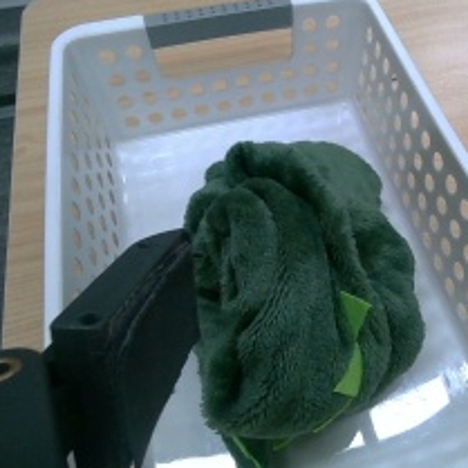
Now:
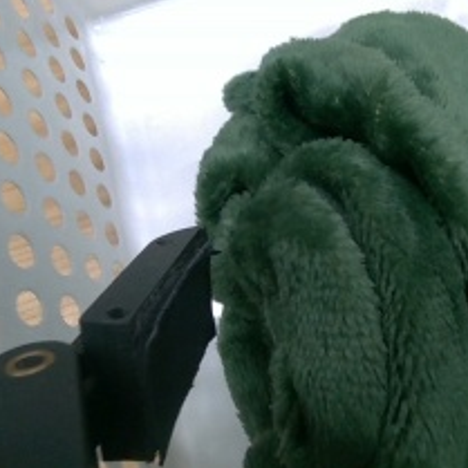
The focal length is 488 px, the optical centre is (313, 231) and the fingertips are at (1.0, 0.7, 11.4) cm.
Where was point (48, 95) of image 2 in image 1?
[94, 172]
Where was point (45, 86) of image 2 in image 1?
[93, 166]
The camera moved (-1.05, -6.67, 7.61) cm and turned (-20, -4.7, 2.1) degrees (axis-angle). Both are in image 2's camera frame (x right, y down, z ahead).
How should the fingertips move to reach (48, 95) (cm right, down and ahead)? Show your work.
Match in image 1: (94, 172)
Lens distortion: small
With the camera's turn undone = (94, 172) rotated by (20, 4.7, -2.1) degrees = (115, -2)
Parallax in y = -2 - 95 = -97 px
Pixels from centre = -2 - 231 = -233 px
Depth = (focal length * move down - pixels from centre * move ahead) / parallax = (488 * (-6.67) - (-233) * 7.61) / (-97) = (-3254.96 - (-1773.13)) / (-97) = -1481.83 / (-97) = 15.3 cm
Right of the camera = (x - centre x) * depth / focal length = (48 - 313) * 15.3 / 488 = -8.3 cm
Down from the camera = (y - centre y) * depth / focal length = (95 - 231) * 15.3 / 488 = -4.3 cm
From the fingertips = (right, down, depth) - fingertips = (-8.3, -4.3, 15.3) - (1.0, 0.7, 11.4) = (-9.3, -5.0, 3.9) cm
Is that point where the fingertips would close? no
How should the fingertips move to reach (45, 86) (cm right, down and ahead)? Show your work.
Match in image 1: (93, 166)
Lens distortion: small
With the camera's turn undone = (93, 166) rotated by (20, 4.7, -2.1) degrees = (113, -9)
Parallax in y = -9 - 86 = -95 px
Pixels from centre = -9 - 231 = -240 px
Depth = (focal length * move down - pixels from centre * move ahead) / parallax = (488 * (-6.67) - (-240) * 7.61) / (-95) = (-3254.96 - (-1826.4)) / (-95) = -1428.56 / (-95) = 15.0 cm
Right of the camera = (x - centre x) * depth / focal length = (45 - 313) * 15.0 / 488 = -8.2 cm
Down from the camera = (y - centre y) * depth / focal length = (86 - 231) * 15.0 / 488 = -4.5 cm
From the fingertips = (right, down, depth) - fingertips = (-8.2, -4.5, 15.0) - (1.0, 0.7, 11.4) = (-9.2, -5.2, 3.6) cm
Is that point where the fingertips would close? no
